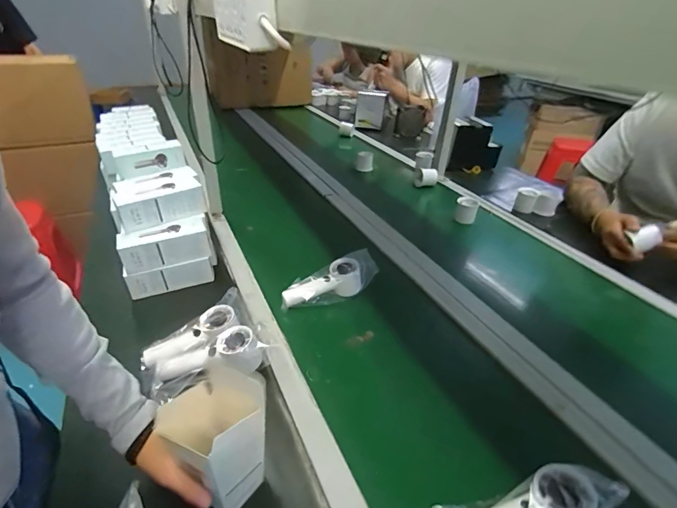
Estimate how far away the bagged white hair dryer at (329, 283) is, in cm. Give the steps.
Endpoints: (284, 308), (375, 262)
Actual span ~ 20.0 cm
Span in the image = sqrt((375 - 284)**2 + (308 - 262)**2) = 102 px
Focal length ~ 390 px
Distance from the camera = focal length * actual span / span in the image = 390 * 20.0 / 102 = 76.5 cm
